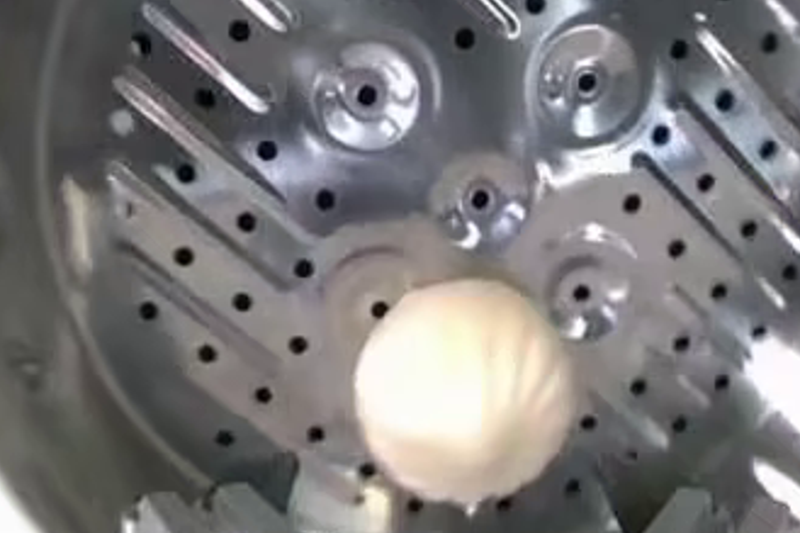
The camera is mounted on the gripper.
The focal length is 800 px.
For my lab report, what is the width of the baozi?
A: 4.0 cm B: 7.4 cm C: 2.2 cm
B
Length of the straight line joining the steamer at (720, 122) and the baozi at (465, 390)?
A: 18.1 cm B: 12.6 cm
B
